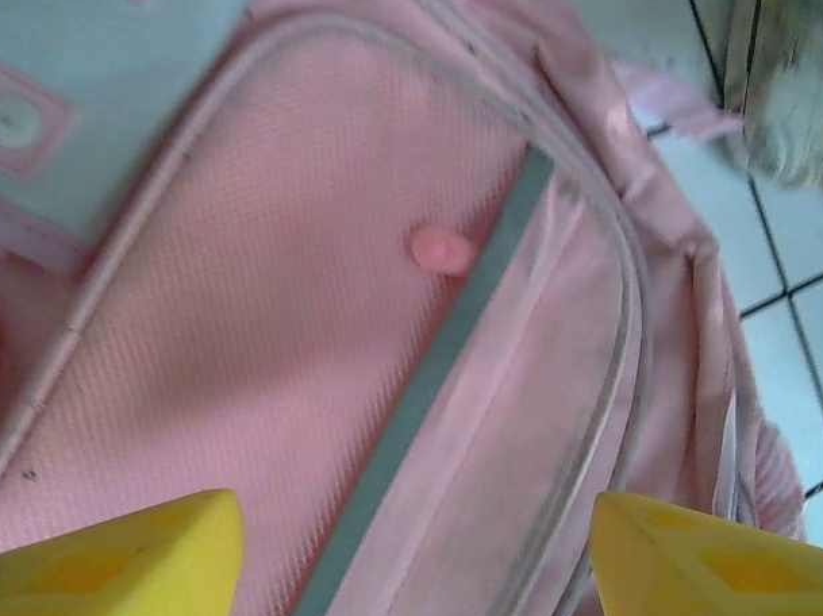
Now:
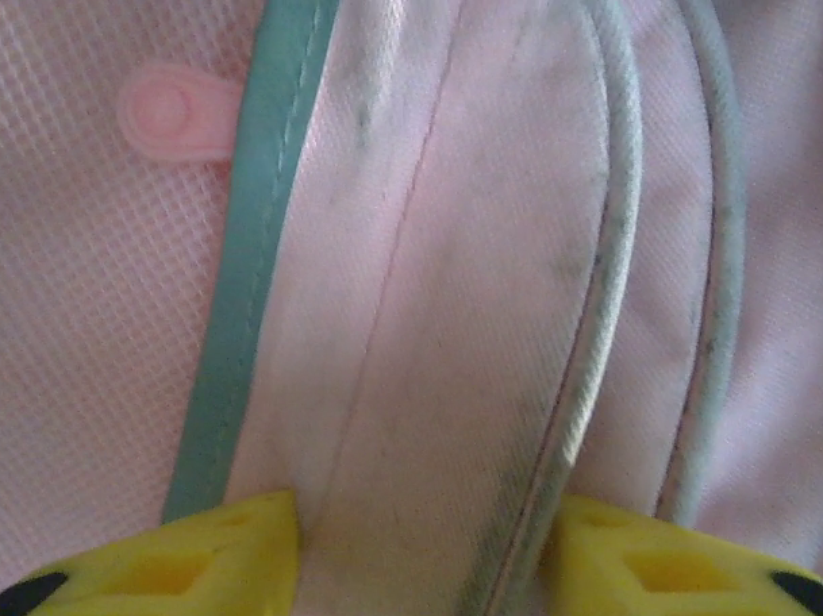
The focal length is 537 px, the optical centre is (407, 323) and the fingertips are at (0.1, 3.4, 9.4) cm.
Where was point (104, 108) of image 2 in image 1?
[404, 243]
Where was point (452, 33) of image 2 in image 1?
[565, 248]
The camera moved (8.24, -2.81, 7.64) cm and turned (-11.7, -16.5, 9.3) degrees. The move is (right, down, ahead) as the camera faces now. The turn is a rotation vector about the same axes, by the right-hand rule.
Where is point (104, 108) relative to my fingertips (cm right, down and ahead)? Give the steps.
Match in image 1: (404, 243)
Lens distortion: small
Without the rotation = (404, 243) rotated by (11.7, 16.5, -9.3) degrees = (543, 108)
Shift in x = 543 - 104 = 439 px
Pixels from centre = 543 - 407 = 136 px
Depth = (focal length * move right - pixels from centre * move ahead) / shift = (537 * 8.24 - 136 * 7.64) / 439 = (4424.88 - 1039.04) / 439 = 3385.84 / 439 = 7.7 cm
Right of the camera = (x - centre x) * depth / focal length = (104 - 407) * 7.7 / 537 = -4.3 cm
Down from the camera = (y - centre y) * depth / focal length = (108 - 323) * 7.7 / 537 = -3.1 cm
From the fingertips = (right, down, depth) - fingertips = (-4.3, -3.1, 7.7) - (0.1, 3.4, 9.4) = (-4.4, -6.5, -1.7) cm
Would the fingertips close on that exact spot? no
